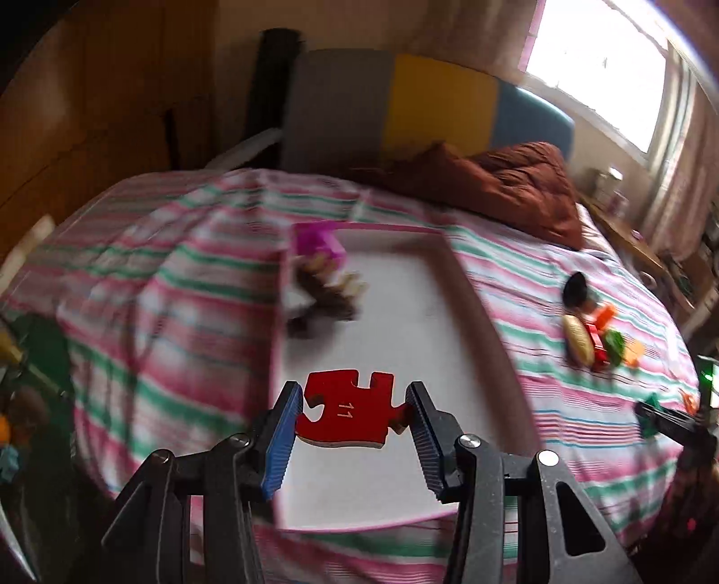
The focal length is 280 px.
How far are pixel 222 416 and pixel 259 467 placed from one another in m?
0.138

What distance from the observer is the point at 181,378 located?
0.200m

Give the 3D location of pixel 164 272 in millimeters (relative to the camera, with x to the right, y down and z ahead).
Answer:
(-225, -49, 270)

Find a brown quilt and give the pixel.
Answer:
[508, 184]

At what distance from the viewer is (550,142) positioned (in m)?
0.702

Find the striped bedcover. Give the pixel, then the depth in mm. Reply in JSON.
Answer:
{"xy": [170, 279], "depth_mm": 270}

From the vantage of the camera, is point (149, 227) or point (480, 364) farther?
point (149, 227)

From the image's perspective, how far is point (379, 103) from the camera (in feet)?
2.485

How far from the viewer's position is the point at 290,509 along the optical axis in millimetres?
144

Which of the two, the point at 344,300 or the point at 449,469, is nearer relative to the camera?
the point at 449,469

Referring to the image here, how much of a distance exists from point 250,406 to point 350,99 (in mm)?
1005

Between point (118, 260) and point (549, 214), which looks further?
point (549, 214)

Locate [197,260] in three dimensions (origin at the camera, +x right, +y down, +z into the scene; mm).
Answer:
(-194, -66, 299)

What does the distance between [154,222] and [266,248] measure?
0.751 ft

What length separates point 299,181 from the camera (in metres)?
0.465

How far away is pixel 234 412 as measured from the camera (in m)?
0.183

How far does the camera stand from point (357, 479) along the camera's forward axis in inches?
6.47

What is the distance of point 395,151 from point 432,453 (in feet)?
3.312

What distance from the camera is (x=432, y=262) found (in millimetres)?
328
